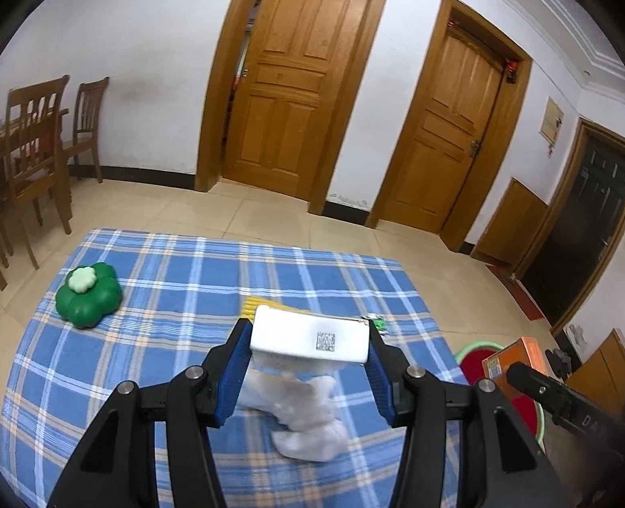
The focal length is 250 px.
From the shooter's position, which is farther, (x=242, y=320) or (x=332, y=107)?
(x=332, y=107)

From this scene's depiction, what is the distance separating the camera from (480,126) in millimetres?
1616

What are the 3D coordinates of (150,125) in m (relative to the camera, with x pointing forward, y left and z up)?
(1.367, 1.191, 0.963)

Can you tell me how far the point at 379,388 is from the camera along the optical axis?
79 mm

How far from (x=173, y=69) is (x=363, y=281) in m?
1.84

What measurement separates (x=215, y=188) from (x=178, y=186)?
0.997 feet

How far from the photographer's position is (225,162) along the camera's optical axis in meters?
1.90

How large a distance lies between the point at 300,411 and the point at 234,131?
2049 mm

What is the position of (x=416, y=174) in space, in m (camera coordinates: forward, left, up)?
(1.892, -0.876, 0.675)

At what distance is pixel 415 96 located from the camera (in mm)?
1330

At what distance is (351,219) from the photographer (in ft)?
6.13

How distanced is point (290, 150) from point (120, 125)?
1.43 m

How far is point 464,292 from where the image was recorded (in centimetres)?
152.2

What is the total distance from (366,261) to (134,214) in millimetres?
1521

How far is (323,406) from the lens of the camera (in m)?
0.16

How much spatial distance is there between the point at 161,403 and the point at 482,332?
64.97 inches

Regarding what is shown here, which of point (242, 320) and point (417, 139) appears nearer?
point (242, 320)

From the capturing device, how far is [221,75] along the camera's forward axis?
1233 millimetres

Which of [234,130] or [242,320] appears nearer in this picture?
[242,320]

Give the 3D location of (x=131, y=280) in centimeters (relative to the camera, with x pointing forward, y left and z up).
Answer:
(25.4, 23.0, -3.3)

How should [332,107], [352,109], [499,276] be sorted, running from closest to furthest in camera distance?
1. [352,109]
2. [332,107]
3. [499,276]

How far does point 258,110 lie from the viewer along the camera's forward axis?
1.66m

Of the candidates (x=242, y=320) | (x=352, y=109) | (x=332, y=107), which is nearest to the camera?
(x=242, y=320)
